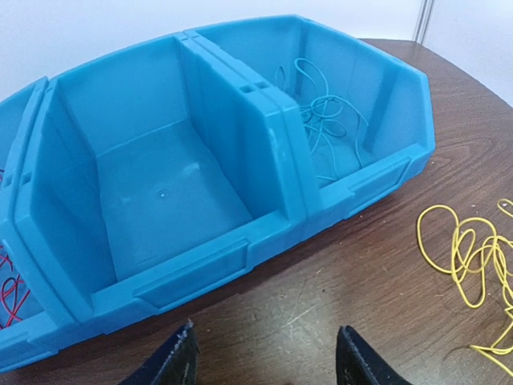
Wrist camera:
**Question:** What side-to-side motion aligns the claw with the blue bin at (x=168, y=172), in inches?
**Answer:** 3.9 in left.

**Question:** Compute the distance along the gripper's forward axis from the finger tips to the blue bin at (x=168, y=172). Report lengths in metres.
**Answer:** 0.187 m.

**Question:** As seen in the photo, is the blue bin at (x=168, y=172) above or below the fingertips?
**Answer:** Above.

